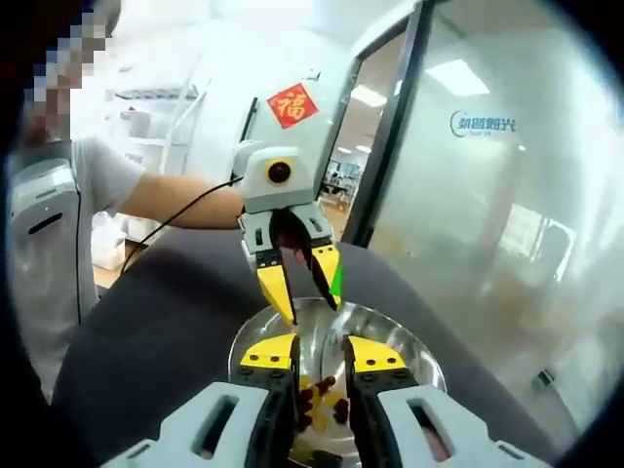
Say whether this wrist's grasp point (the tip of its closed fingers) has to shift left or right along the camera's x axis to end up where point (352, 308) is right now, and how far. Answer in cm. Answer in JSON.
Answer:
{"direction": "right", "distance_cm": 2.8}

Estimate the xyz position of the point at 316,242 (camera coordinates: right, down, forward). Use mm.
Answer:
(-4, 3, 197)

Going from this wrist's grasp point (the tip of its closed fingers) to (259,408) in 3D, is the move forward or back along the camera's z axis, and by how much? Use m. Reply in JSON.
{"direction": "back", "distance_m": 0.083}

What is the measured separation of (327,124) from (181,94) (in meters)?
1.295

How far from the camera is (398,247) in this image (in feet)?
2.311

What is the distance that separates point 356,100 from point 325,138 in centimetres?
51.0

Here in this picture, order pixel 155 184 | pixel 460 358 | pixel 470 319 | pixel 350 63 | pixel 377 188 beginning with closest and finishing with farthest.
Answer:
pixel 155 184 → pixel 460 358 → pixel 470 319 → pixel 377 188 → pixel 350 63

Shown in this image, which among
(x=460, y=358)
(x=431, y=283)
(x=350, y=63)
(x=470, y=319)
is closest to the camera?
(x=460, y=358)

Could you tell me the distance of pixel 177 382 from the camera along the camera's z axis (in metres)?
0.141

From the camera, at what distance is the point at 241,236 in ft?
1.826

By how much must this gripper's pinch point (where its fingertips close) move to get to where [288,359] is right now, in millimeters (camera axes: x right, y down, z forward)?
(-25, -4, -50)

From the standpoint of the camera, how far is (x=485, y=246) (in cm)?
37.4

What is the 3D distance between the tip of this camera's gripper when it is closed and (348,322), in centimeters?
10.3

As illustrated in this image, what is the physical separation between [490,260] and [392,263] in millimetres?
390

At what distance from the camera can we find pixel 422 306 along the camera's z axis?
0.480 m

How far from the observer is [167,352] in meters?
0.168

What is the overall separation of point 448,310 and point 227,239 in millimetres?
620

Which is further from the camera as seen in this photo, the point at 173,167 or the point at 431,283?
the point at 173,167

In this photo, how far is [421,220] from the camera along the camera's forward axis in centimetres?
60.8

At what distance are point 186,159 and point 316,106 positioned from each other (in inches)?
52.21

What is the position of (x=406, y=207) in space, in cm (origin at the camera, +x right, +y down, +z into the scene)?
(31.0, -11.7, 69.3)

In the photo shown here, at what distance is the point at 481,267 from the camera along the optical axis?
378 millimetres

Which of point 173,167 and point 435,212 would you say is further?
point 173,167

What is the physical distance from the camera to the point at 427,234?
0.573 metres

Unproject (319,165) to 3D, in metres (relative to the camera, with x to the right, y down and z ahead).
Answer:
(-0.008, -0.645, 1.707)

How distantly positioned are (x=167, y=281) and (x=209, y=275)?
8.6cm

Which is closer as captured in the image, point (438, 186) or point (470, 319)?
point (470, 319)
